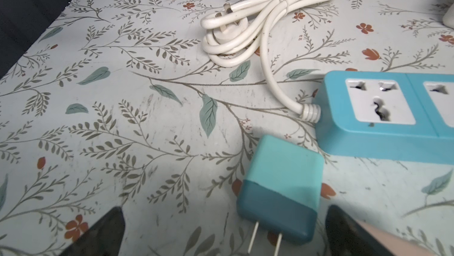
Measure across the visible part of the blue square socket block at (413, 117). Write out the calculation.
Actual span ≈ 5.8 cm
Endpoints: (412, 161), (416, 73)
Apparent span = sqrt((416 - 412)^2 + (161 - 73)^2) = 88 px
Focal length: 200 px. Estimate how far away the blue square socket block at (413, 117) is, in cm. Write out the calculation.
Depth = focal length * actual span / apparent span = 200 * 5.8 / 88 = 13.2 cm
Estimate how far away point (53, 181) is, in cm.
15.1
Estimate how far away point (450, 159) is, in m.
0.13
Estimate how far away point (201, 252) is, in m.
0.12
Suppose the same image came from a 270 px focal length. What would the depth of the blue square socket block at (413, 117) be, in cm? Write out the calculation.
Depth = focal length * actual span / apparent span = 270 * 5.8 / 88 = 17.8 cm
